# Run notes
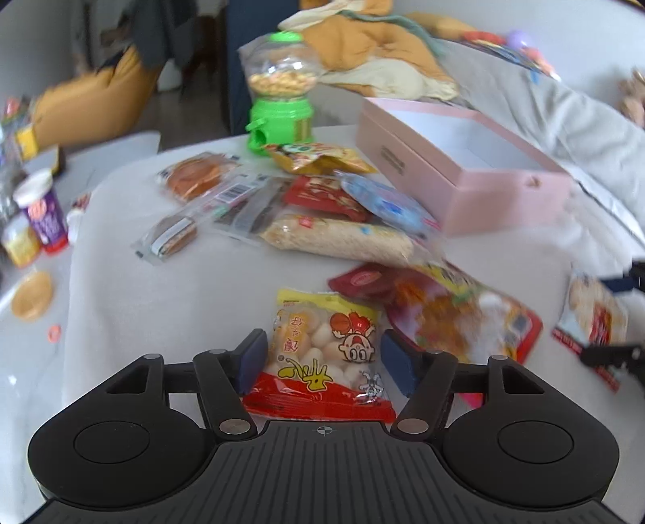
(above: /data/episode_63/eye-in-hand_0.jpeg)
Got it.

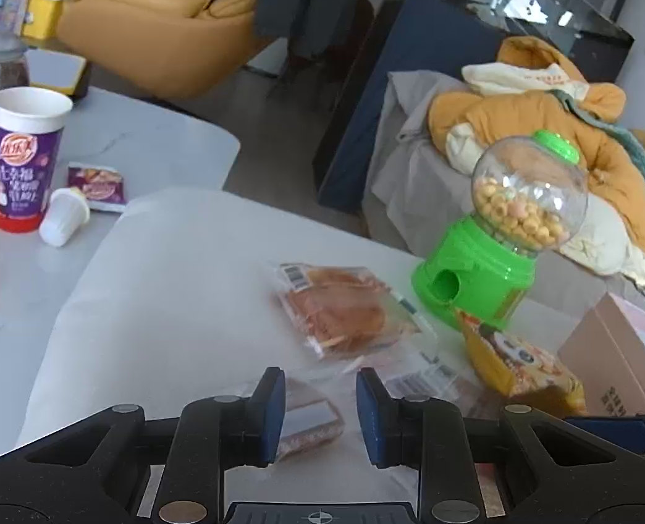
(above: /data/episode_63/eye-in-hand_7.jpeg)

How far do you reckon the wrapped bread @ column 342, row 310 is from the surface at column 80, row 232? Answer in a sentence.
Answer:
The distance of the wrapped bread @ column 342, row 310 from the surface at column 80, row 232 is about 31.1 cm.
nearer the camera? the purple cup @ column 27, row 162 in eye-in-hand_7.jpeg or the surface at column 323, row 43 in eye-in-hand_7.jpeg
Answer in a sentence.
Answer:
Out of the purple cup @ column 27, row 162 in eye-in-hand_7.jpeg and the surface at column 323, row 43 in eye-in-hand_7.jpeg, closest to the camera is the purple cup @ column 27, row 162 in eye-in-hand_7.jpeg.
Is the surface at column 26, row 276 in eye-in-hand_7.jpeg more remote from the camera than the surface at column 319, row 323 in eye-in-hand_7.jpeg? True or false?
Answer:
true
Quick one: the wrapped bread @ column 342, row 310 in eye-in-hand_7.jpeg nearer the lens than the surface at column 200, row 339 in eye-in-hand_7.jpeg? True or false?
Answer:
false
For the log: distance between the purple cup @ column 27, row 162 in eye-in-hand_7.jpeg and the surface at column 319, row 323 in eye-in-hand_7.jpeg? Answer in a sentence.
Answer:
The purple cup @ column 27, row 162 in eye-in-hand_7.jpeg and the surface at column 319, row 323 in eye-in-hand_7.jpeg sit about 30.7 cm from each other.
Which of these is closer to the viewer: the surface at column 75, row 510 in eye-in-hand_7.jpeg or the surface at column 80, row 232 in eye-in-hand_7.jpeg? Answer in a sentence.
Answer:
Measured from the camera, the closer of the surface at column 75, row 510 in eye-in-hand_7.jpeg and the surface at column 80, row 232 in eye-in-hand_7.jpeg is the surface at column 75, row 510 in eye-in-hand_7.jpeg.
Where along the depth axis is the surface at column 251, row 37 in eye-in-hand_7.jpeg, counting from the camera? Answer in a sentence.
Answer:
From where the picture was taken, the surface at column 251, row 37 in eye-in-hand_7.jpeg is about 134.6 cm away.
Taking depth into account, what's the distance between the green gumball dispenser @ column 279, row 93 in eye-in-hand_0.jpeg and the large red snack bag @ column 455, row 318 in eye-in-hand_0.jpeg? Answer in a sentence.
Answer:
Taking depth into account, the green gumball dispenser @ column 279, row 93 in eye-in-hand_0.jpeg and the large red snack bag @ column 455, row 318 in eye-in-hand_0.jpeg are 28.3 cm apart.
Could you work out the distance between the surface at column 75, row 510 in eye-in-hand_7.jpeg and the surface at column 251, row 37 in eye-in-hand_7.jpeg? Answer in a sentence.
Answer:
The distance separating the surface at column 75, row 510 in eye-in-hand_7.jpeg and the surface at column 251, row 37 in eye-in-hand_7.jpeg is roughly 150.7 cm.
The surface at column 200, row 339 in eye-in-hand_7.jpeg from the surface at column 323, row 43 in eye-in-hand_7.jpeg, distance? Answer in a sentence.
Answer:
The distance separating the surface at column 200, row 339 in eye-in-hand_7.jpeg and the surface at column 323, row 43 in eye-in-hand_7.jpeg is roughly 136.5 cm.
